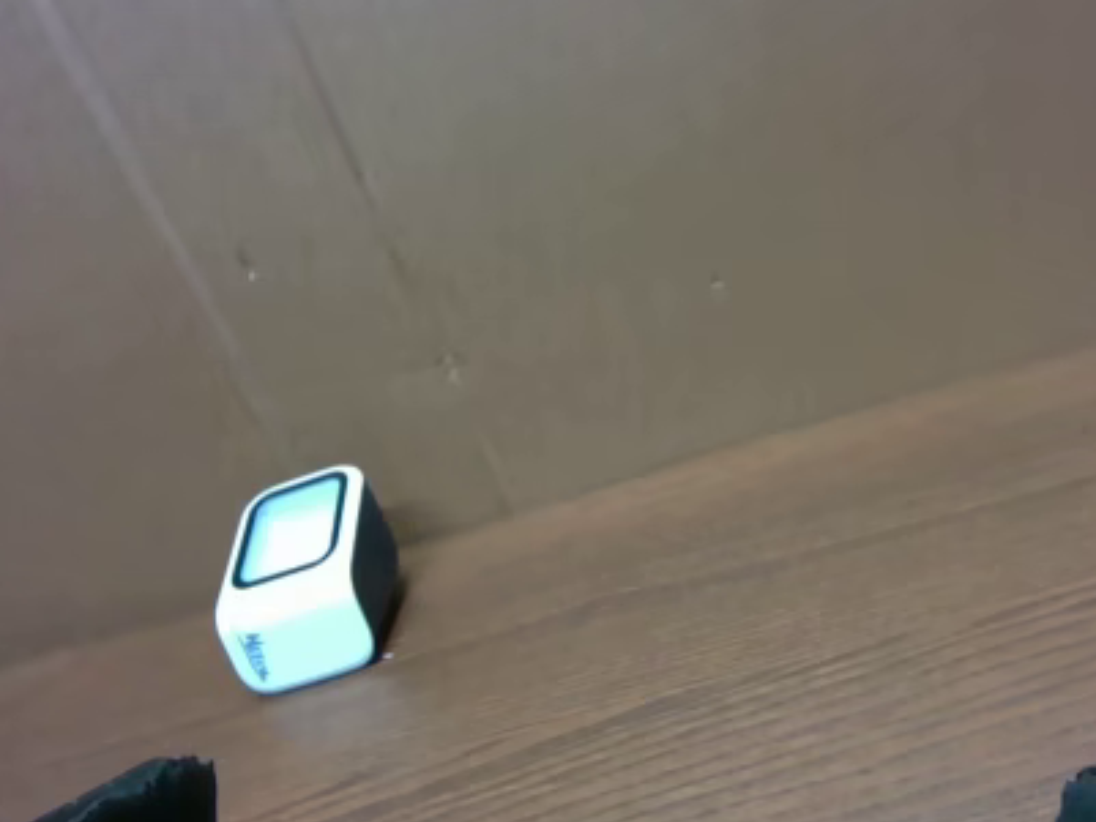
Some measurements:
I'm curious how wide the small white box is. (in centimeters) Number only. 11.2
